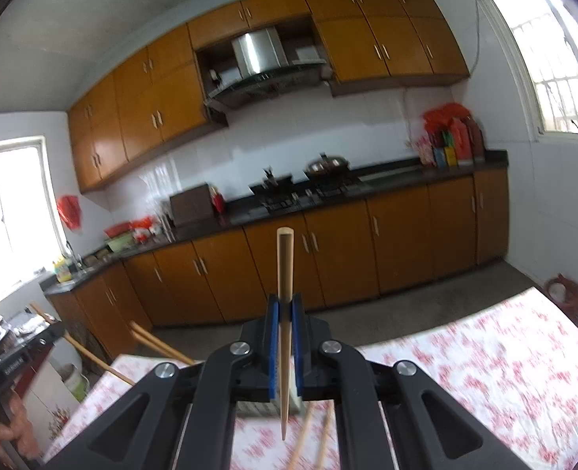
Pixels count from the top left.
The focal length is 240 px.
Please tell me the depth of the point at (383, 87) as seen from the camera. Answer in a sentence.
It's about 1.53 m away.
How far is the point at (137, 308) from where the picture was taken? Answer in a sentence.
The depth is 1.67 m.
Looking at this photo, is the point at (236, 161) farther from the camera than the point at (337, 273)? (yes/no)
Yes
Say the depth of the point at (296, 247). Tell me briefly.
Approximately 1.46 m.
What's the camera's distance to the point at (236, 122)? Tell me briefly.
1.81 m.
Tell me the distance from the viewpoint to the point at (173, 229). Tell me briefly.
About 1.99 m.
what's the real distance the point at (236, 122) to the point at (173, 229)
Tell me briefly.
Best guess: 1.07 m.
